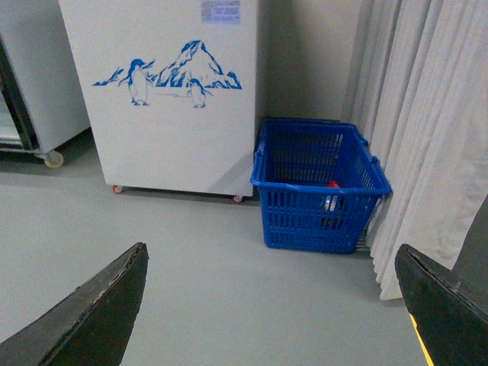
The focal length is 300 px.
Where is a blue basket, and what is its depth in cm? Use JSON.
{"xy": [290, 220], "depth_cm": 82.0}
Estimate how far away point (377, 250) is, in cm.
76.2
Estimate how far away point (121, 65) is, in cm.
80.7
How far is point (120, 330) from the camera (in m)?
0.084
